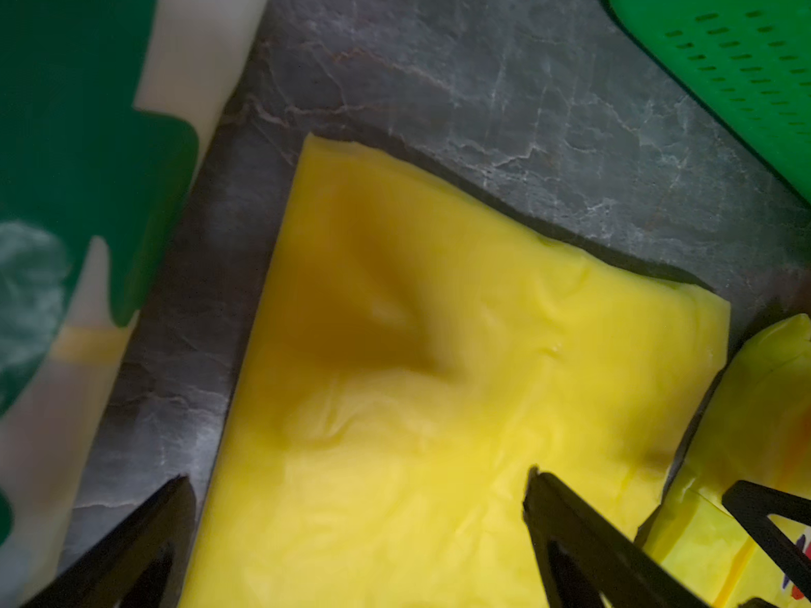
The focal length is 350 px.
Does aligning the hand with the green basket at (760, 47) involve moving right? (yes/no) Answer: yes
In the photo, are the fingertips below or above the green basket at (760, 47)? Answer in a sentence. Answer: In the photo, the fingertips are below the green basket at (760, 47).
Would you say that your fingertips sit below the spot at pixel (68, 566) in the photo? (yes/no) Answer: No.
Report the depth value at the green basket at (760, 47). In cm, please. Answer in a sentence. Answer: The depth at the green basket at (760, 47) is 11.1 cm.
